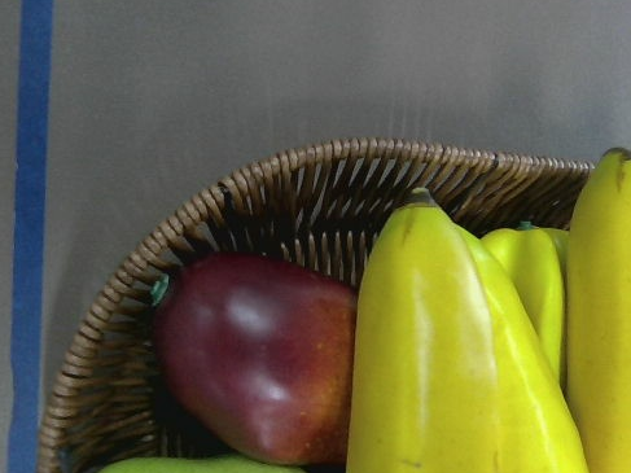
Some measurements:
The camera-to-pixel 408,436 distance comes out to 0.168 m.
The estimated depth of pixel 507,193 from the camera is 0.245 m.
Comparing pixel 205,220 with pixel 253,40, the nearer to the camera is pixel 205,220.
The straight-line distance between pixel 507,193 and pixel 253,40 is 0.117 m.
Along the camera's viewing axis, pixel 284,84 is 0.237 m out.
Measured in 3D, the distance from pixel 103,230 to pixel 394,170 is 0.109 m.
